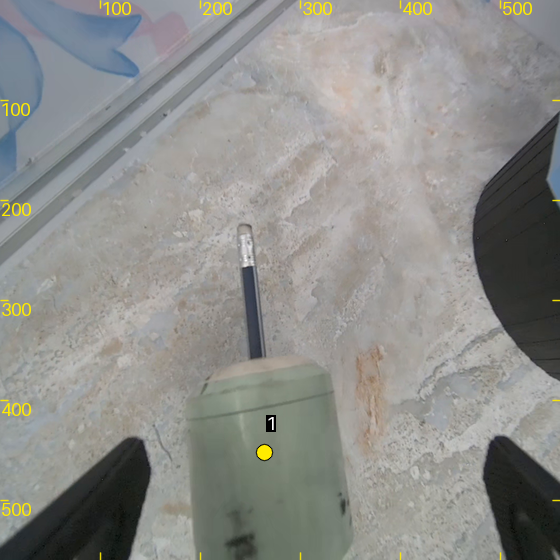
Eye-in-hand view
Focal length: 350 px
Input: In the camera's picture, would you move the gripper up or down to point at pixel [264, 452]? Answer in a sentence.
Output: Head down to aim at pixel [264, 452].
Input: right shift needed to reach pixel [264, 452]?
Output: nope
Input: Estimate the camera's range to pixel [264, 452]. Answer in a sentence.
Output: I'd estimate 11 cm.
